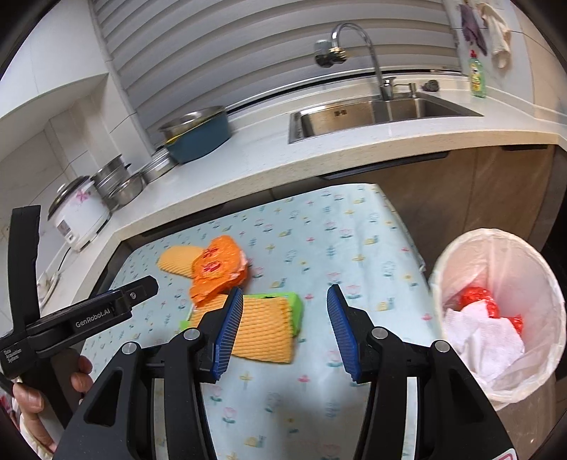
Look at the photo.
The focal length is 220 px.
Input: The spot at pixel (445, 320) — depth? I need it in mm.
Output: 171 mm
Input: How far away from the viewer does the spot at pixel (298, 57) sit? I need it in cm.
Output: 69.1 cm
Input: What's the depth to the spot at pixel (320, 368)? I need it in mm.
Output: 185 mm
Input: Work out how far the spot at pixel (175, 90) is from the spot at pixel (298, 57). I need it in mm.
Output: 582 mm
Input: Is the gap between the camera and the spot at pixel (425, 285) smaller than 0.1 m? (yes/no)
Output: no
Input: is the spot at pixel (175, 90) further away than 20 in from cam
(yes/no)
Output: yes
